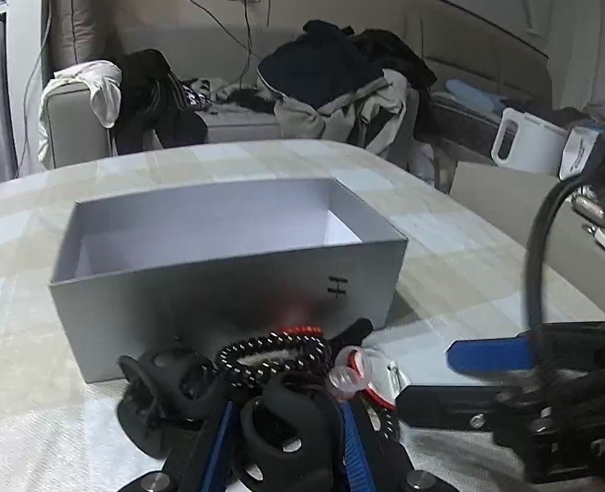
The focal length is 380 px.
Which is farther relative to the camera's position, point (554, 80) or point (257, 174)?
point (554, 80)

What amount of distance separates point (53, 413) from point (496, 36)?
3184mm

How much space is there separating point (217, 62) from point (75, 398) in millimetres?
1622

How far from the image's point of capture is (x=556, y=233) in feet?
1.173

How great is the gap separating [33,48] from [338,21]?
1557 millimetres

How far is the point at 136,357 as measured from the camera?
16.9 centimetres

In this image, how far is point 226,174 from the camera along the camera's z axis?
1.528 feet

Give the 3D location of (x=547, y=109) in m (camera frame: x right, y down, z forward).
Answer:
(1.414, -0.869, 1.779)

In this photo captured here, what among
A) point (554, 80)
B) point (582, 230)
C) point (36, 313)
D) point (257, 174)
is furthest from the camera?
point (554, 80)

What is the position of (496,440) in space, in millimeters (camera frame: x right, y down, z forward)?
(72, 66, 110)

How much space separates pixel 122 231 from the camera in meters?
0.233

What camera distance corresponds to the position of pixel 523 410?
103 millimetres

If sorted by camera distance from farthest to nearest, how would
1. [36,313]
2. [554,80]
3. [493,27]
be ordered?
[554,80] → [493,27] → [36,313]

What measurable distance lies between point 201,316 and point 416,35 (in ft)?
7.831

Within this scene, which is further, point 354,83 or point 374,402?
point 354,83

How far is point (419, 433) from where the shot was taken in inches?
6.56

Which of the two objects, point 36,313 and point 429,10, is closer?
point 36,313

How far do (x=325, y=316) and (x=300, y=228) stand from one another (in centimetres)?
9.9

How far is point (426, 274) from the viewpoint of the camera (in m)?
0.303

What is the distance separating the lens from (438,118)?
2029 mm

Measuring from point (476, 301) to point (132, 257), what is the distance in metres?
0.261

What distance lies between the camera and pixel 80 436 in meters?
0.141

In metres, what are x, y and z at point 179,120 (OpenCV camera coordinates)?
(-0.382, -0.412, 1.120)
